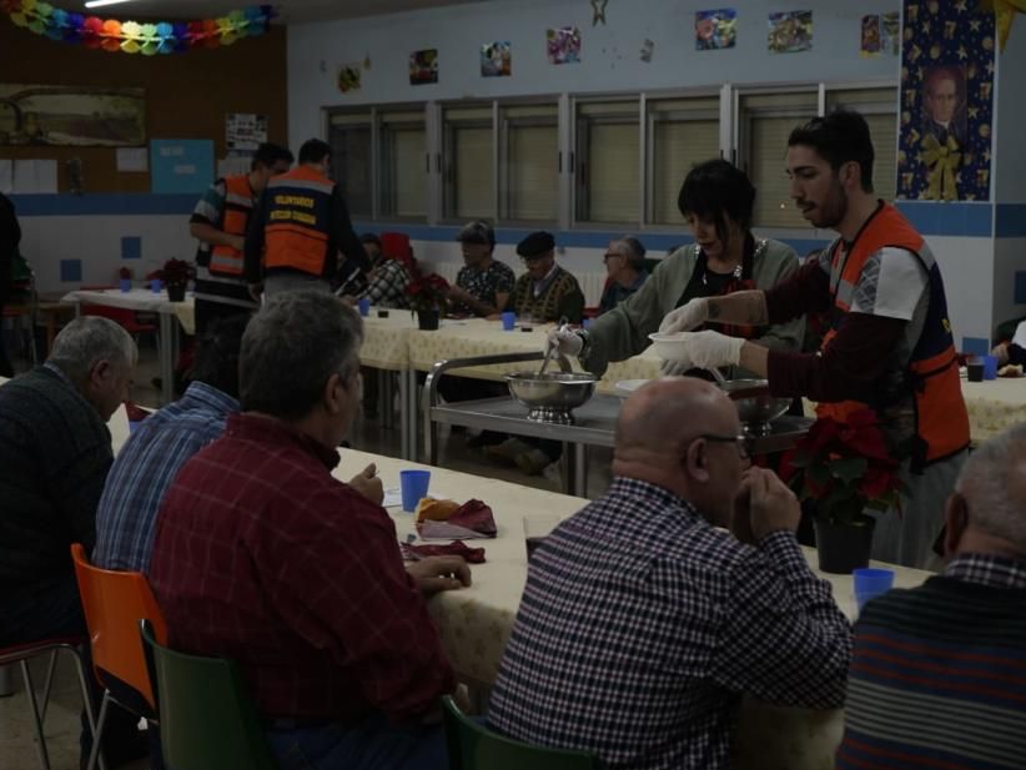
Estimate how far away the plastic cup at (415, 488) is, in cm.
341.8
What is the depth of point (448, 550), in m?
2.934
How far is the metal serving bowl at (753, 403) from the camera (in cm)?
378.5
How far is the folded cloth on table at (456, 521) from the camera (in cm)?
315.2
